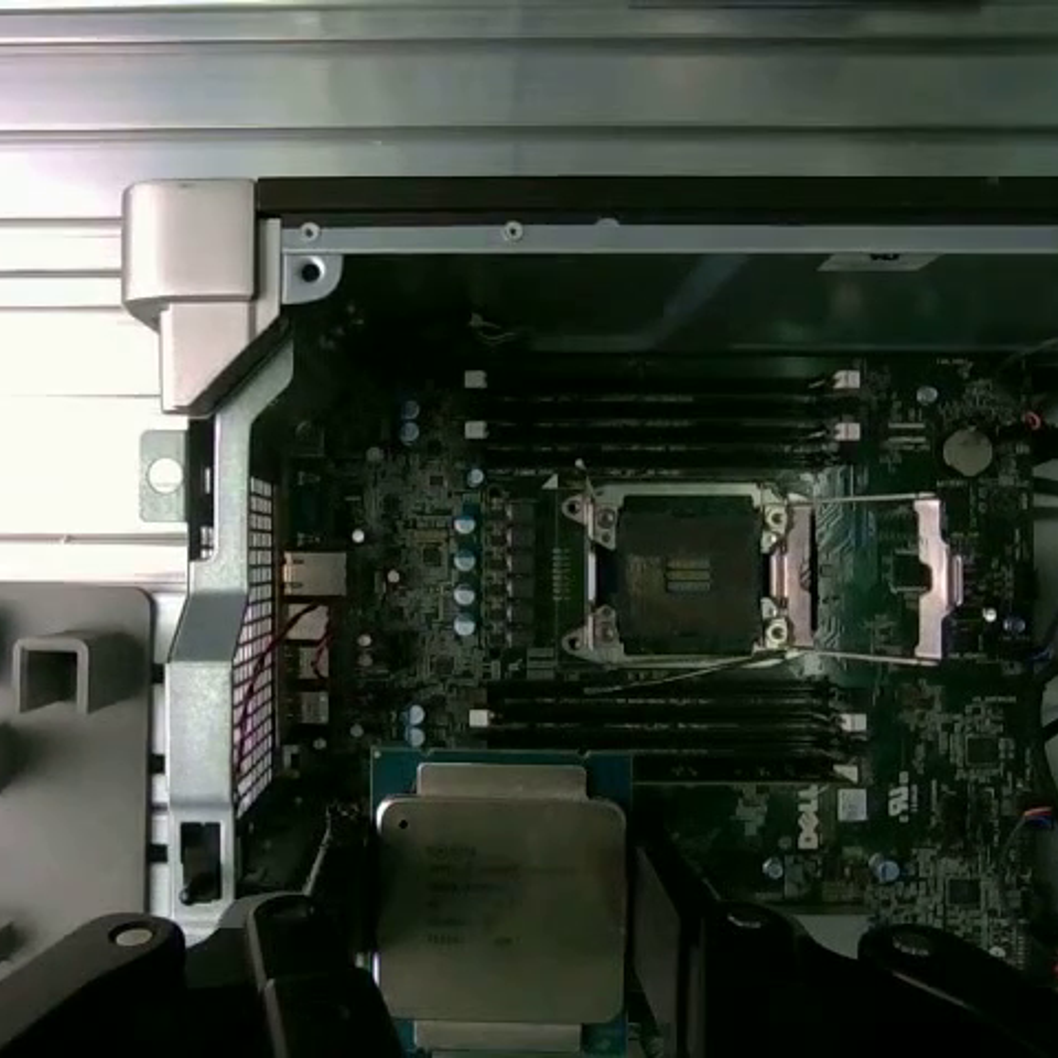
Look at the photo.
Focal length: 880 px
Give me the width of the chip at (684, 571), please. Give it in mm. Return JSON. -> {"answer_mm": 64}
